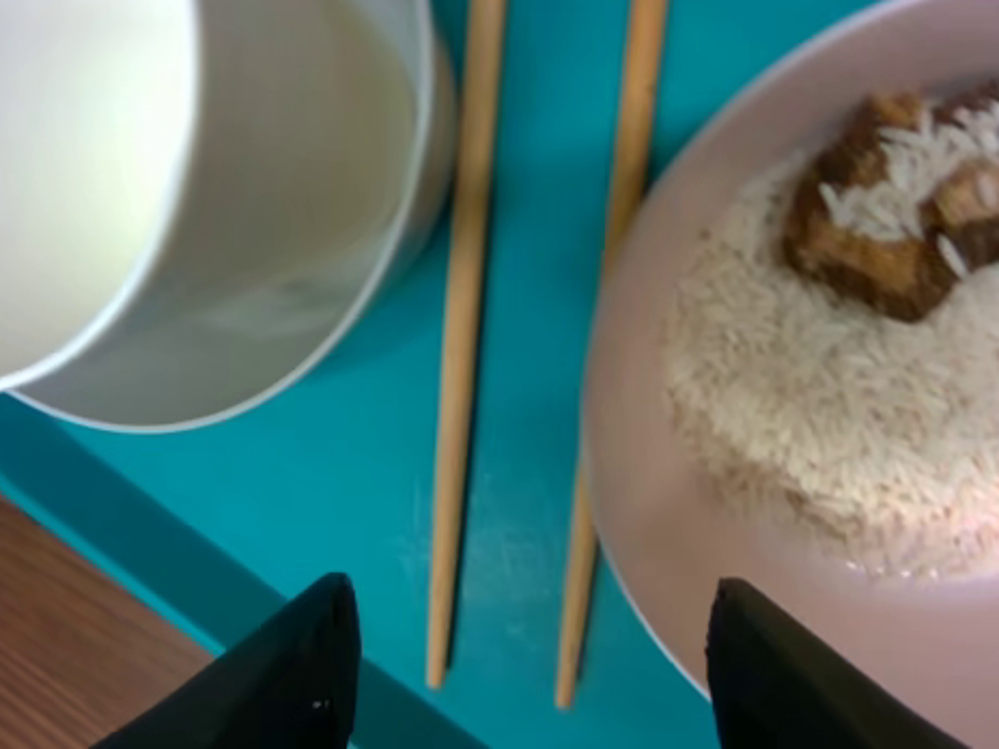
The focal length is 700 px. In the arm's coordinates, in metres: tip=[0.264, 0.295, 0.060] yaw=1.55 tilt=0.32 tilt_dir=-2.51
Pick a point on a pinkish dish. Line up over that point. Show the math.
Pinkish dish: pixel (677, 545)
Spot straight below the gripper: (587, 465)
Offset right in the image ≈ 0.020 m
Offset up in the image ≈ -0.006 m
Image right, in the arm's axes = (cos(yaw), sin(yaw)) = (cos(1.55), sin(1.55)) = (0.021, 1.000)
Image up, in the arm's axes = (-sin(yaw), cos(yaw)) = (-1.000, 0.021)
Move = offset right × image right + offset up × image up = 0.020 × (0.021, 1.000) + (-0.006) × (-1.000, 0.021) = (0.006, 0.020) m
New position = tip + move = (0.264, 0.295) + (0.006, 0.020) = (0.270, 0.315) m
Distance to move = √(0.006² + 0.020²) = 0.021 m
Lined up to begin with (within 0.02 m)? 0.021 ≥ 0.02, so no
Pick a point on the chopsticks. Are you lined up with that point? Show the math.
Chopsticks: pixel (461, 319)
Spot straight below the gripper: (587, 465)
Offset right in the image ≈ -0.029 m
Offset up in the image ≈ 0.032 m
Image right, in the arm's axes = (cos(yaw), sin(yaw)) = (cos(1.55), sin(1.55)) = (0.021, 1.000)
Image up, in the arm's axes = (-sin(yaw), cos(yaw)) = (-1.000, 0.021)
Move = offset right × image right + offset up × image up = -0.029 × (0.021, 1.000) + 0.032 × (-1.000, 0.021) = (-0.033, -0.028) m
New position = tip + move = (0.264, 0.295) + (-0.033, -0.028) = (0.231, 0.267) m
Distance to move = √((-0.033)² + (-0.028)²) = 0.043 m
Lined up (within 0.02 m)? 0.043 ≥ 0.02, so no
